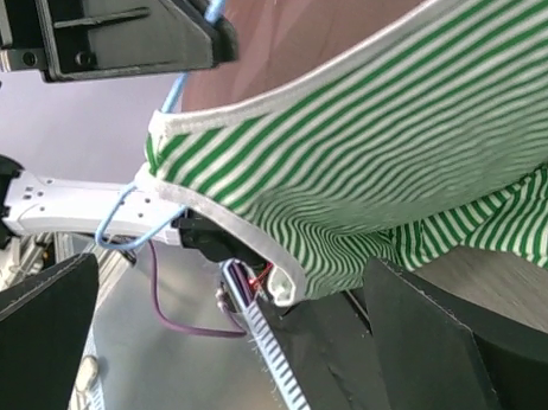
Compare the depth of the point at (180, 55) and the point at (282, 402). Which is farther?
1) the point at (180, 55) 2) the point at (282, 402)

2

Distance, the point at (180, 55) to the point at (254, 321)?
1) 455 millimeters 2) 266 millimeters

1

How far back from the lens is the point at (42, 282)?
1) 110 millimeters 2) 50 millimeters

1

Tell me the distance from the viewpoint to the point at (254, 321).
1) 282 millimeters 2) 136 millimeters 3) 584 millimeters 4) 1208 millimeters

3

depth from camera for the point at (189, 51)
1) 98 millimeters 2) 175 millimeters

2

